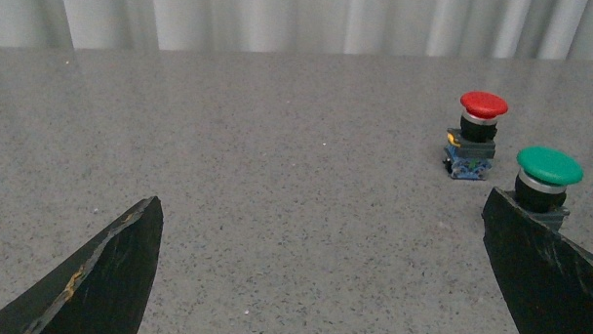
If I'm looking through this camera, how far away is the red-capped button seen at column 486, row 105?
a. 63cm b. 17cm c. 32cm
c.

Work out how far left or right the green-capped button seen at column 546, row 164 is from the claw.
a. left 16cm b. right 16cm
b.

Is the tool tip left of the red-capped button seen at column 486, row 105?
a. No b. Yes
b.

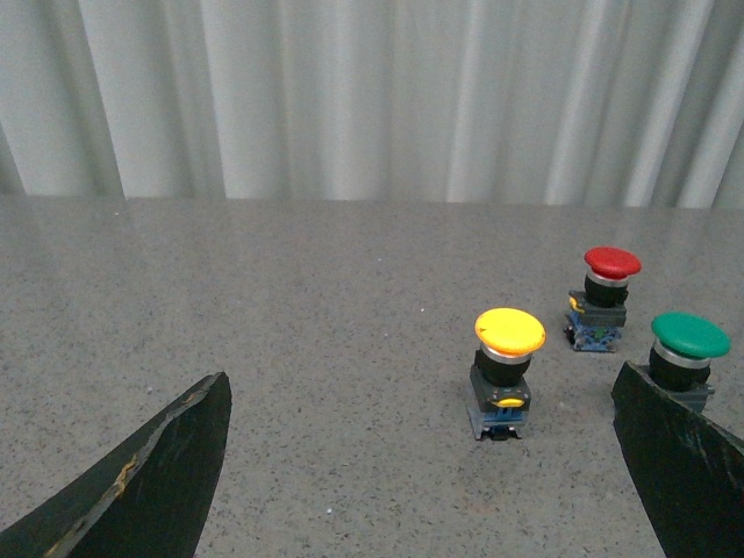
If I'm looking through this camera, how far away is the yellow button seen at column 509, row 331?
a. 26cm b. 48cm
a.

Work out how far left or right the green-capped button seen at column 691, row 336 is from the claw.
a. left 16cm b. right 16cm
b.

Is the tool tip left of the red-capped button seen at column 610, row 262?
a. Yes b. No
a.

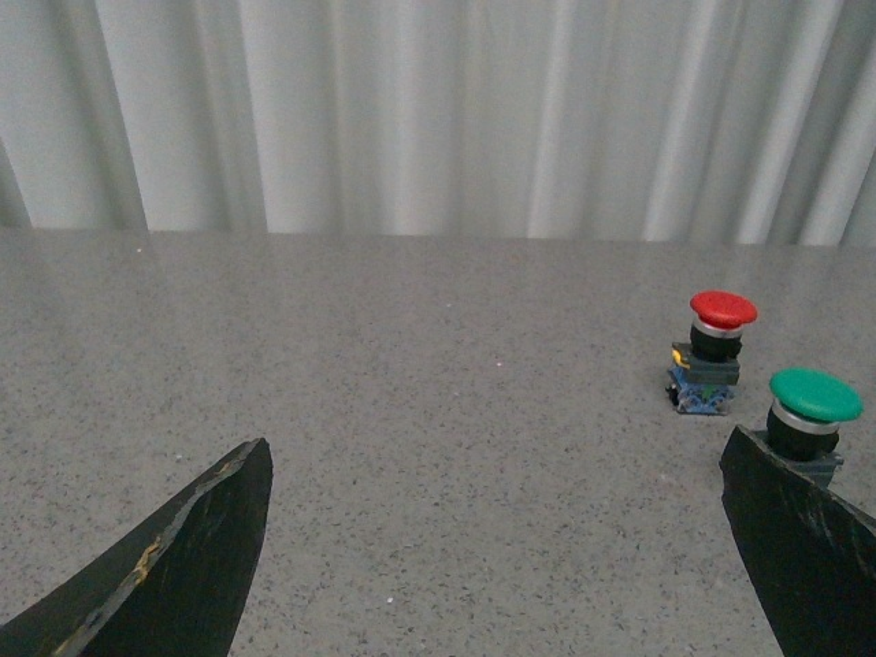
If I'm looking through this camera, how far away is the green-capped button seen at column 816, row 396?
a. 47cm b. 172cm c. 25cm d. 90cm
c.

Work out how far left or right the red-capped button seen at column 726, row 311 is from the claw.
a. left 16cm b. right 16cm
b.

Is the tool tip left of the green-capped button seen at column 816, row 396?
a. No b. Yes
b.

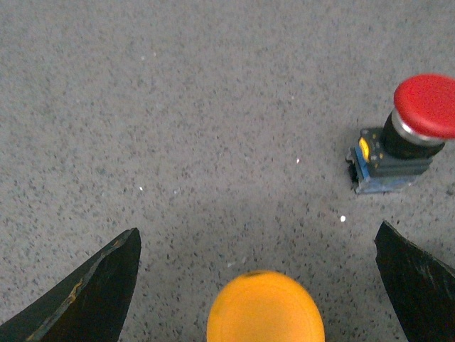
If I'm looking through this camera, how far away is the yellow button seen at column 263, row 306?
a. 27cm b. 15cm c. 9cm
c.

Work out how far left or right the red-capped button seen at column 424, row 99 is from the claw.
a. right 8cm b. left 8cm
a.

